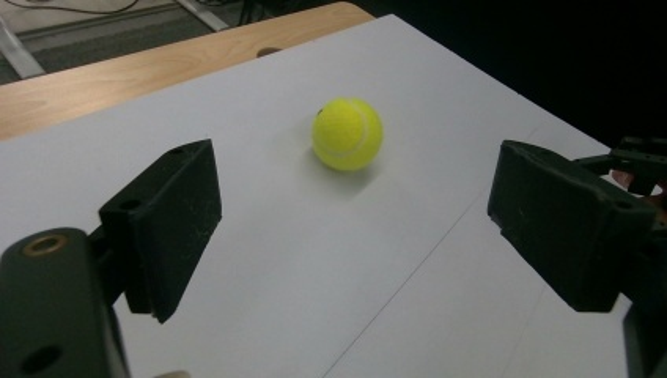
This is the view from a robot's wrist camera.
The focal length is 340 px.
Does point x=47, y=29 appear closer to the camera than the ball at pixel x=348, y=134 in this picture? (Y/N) N
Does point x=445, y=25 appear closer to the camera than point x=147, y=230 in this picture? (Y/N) N
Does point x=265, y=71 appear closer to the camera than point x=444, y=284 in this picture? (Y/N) N
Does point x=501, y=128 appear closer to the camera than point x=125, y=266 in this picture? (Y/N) N
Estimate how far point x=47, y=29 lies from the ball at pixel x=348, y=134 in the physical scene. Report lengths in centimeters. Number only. 181.4
